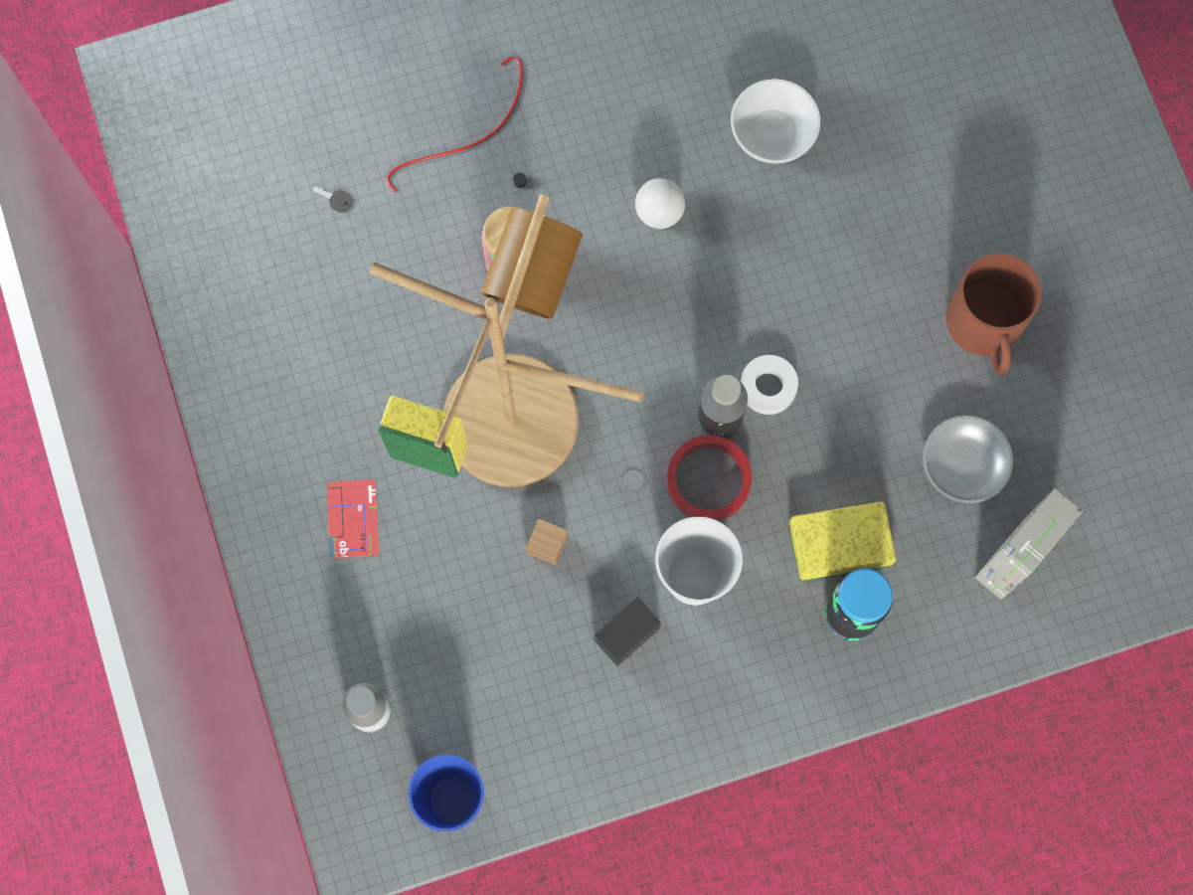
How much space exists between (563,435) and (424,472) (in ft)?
0.528

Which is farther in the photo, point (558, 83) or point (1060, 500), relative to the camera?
point (558, 83)

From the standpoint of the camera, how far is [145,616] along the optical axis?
215.1cm

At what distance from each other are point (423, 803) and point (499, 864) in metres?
0.707

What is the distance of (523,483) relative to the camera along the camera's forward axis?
7.441 feet

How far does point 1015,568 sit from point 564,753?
0.519 m

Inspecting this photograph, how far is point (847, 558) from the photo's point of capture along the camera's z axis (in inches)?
87.66

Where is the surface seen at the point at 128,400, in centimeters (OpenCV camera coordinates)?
(-57.7, -5.8, 252.7)

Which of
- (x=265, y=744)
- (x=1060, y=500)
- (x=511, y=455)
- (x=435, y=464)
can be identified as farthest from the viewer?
(x=265, y=744)

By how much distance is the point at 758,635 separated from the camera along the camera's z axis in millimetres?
2238

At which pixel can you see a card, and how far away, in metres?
[352,518], 2.270 metres

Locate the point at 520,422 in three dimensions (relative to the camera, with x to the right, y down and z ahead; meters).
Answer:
(-0.085, -0.028, 2.282)

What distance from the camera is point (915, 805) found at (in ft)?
9.334

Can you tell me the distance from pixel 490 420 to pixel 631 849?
821 mm

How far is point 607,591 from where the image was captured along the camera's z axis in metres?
2.250

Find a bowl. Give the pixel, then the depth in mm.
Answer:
(967, 459), 2280 mm

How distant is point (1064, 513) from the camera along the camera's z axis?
2.102 meters

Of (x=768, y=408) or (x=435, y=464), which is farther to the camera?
(x=768, y=408)

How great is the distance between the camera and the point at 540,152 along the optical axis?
237.4 centimetres
